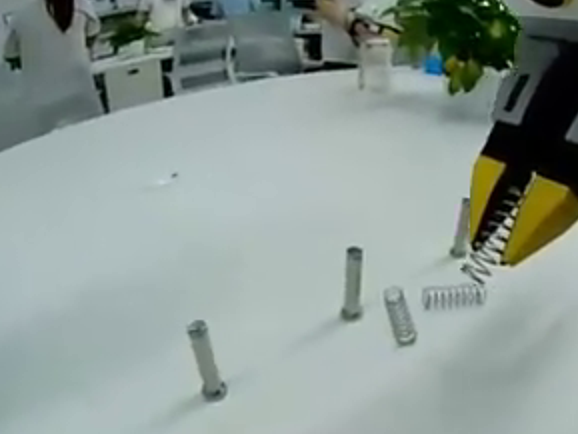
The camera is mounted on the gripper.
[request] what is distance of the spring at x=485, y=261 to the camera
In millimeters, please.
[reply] 205 millimeters
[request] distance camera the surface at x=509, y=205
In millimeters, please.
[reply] 195 millimeters
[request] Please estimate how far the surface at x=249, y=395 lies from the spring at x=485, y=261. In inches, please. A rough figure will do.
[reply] 7 inches
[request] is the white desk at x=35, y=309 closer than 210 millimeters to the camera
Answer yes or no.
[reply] no
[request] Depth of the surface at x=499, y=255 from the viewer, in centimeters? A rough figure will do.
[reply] 20 centimeters
